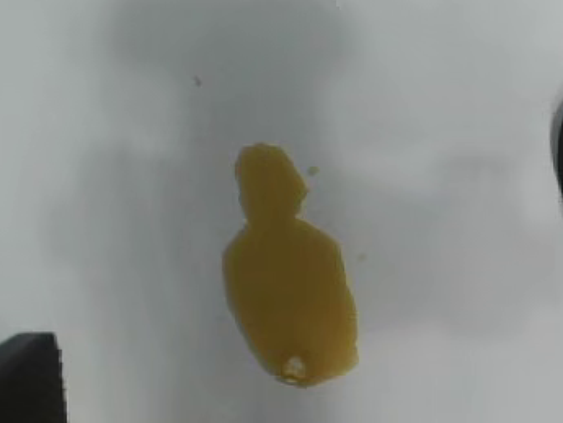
How far back from the lens is the surface at (284, 286), in centimetres? 29 centimeters.
What distance separates the surface at (299, 360) from the camera, in centimetres? Its depth is about 29 centimeters.
What is the depth value of the stain at (288, 291), in centimetres? Approximately 29 centimeters.
Estimate the distance between the camera and the surface at (10, 118). Answer in centimetres. 35 centimeters from the camera.
